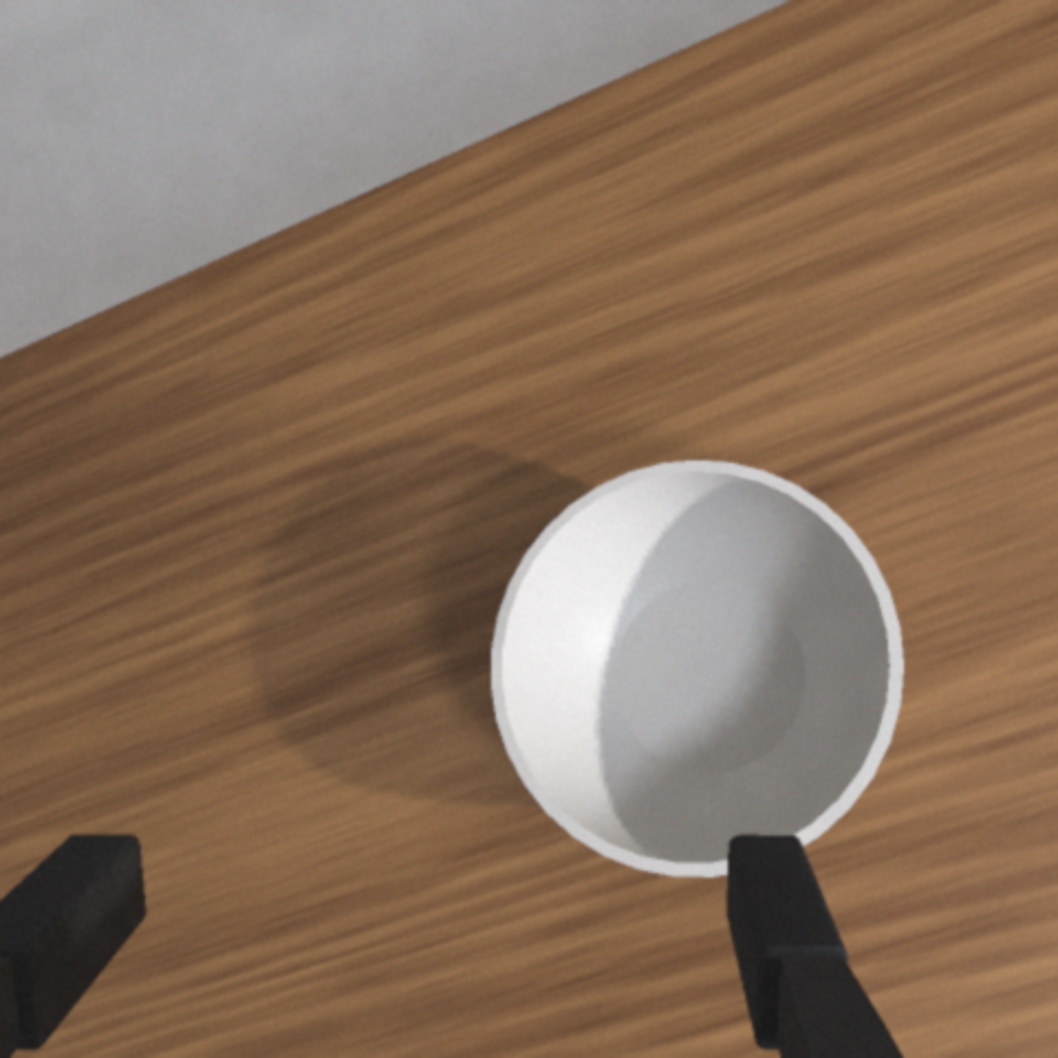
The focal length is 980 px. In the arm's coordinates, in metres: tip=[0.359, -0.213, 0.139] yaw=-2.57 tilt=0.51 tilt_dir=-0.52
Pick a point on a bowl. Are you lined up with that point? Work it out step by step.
Bowl: pixel (695, 666)
Going straight down, the gripper lands at: (608, 842)
Error right in the picture: about 0.016 m
Error up in the picture: about 0.045 m
Picture right, in the arm's axes = (cos(yaw), sin(yaw)) = (cos(-2.57), sin(-2.57)) = (-0.841, -0.541)
Picture up, in the arm's axes = (-sin(yaw), cos(yaw)) = (0.541, -0.841)
Move = error right * picture right + error up * picture up = 0.016 * (-0.841, -0.541) + 0.045 * (0.541, -0.841) = (0.011, -0.047) m
New position = tip + move = (0.359, -0.213) + (0.011, -0.047) = (0.370, -0.260) m
Length of the move = sqrt(0.011^2 + (-0.047)^2) = 0.048 m
Lined up (within 0.02 m)? 0.048 >= 0.02, so no
